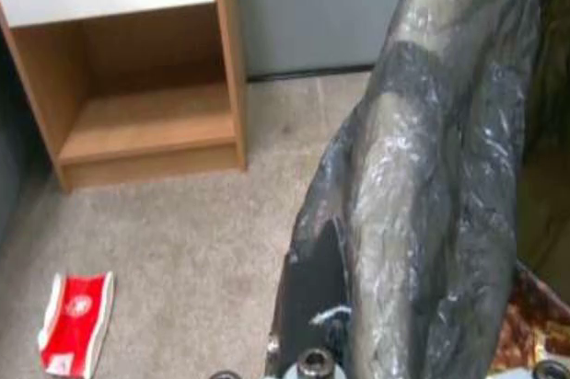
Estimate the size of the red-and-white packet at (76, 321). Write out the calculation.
Physical size ≈ 10.5 cm
Opposite edges: (45, 313), (106, 330)
Size in the image = √((106 − 45)² + (330 − 313)²) = 63 px
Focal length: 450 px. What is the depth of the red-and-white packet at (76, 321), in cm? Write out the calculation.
Depth = focal length × physical size ÷ size in the image = 450 × 10.5 ÷ 63 = 75.0 cm
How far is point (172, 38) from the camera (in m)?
1.112
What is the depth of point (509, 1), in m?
0.141
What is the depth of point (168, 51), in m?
1.129
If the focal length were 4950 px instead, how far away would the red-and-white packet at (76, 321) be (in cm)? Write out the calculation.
Depth = focal length × physical size ÷ size in the image = 4950 × 10.5 ÷ 63 = 825.0 cm
